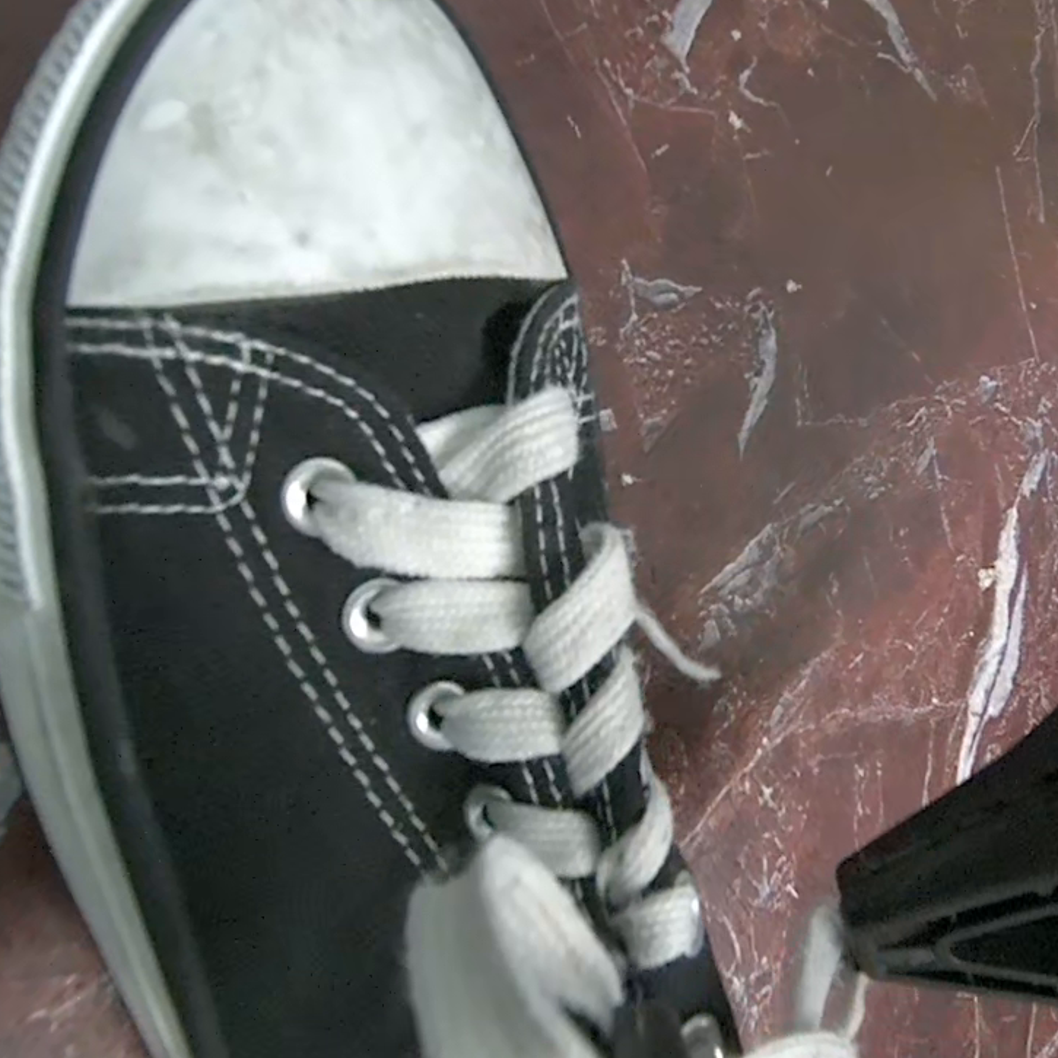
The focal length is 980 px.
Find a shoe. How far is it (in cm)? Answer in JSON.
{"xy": [292, 552], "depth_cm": 12.6}
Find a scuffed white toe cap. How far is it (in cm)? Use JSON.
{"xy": [311, 156], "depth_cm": 12.5}
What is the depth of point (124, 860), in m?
0.12
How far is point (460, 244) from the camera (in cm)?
13.4
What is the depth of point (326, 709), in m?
0.13
